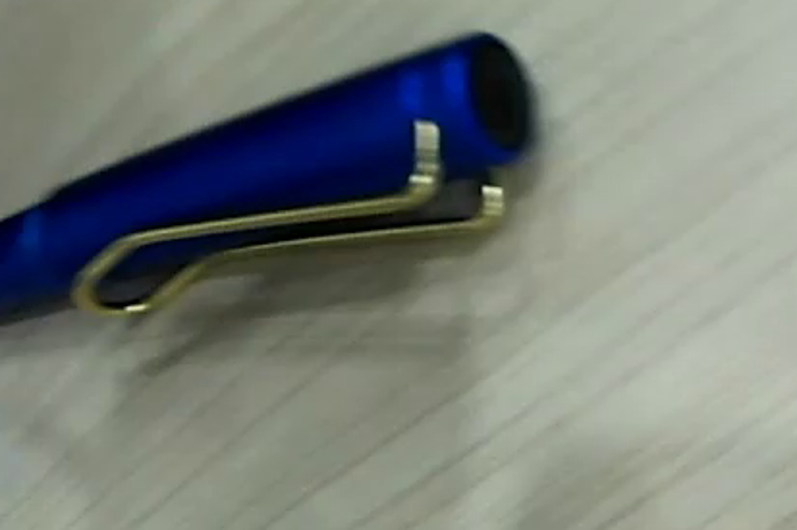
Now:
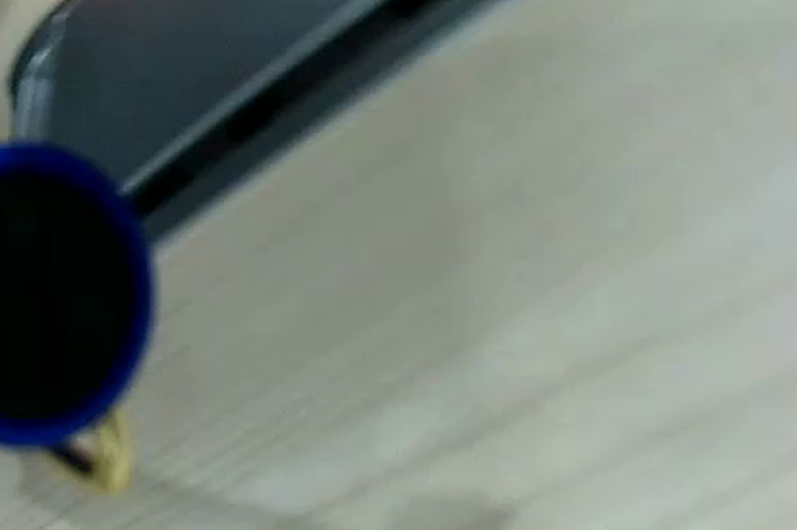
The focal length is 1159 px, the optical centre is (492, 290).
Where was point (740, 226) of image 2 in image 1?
out of view
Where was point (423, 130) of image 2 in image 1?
out of view
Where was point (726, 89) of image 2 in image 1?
out of view
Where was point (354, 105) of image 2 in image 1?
out of view
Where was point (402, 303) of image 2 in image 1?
out of view
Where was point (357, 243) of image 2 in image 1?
out of view
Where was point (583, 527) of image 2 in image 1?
out of view
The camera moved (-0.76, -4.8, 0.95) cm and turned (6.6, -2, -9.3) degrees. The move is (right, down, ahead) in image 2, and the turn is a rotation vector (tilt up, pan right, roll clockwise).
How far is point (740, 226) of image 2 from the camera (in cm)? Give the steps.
In image 1: out of view, so can't triangulate
Depth by eye ≈ 12.0 cm
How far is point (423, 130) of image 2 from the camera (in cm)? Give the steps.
In image 1: out of view, so can't triangulate
Depth by eye ≈ 15.7 cm
